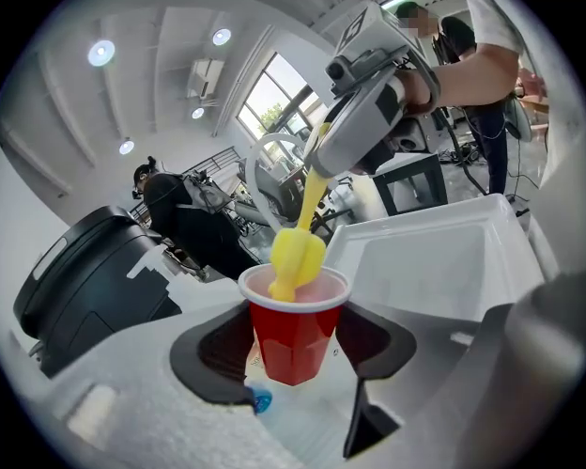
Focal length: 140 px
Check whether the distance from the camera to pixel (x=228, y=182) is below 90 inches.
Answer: No
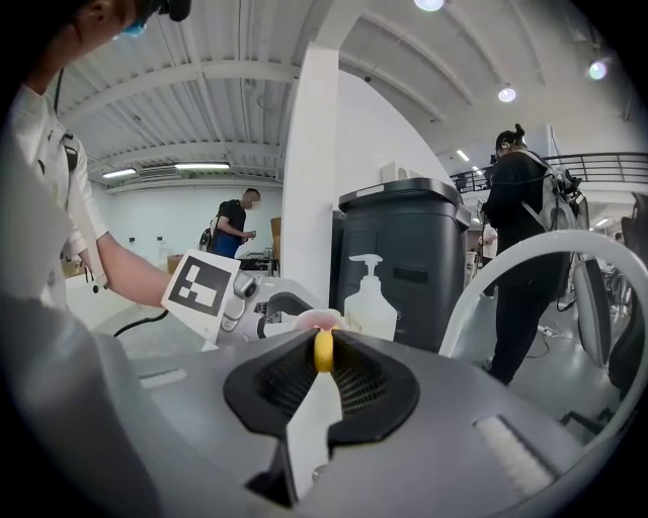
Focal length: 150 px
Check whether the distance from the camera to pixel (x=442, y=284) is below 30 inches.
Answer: Yes
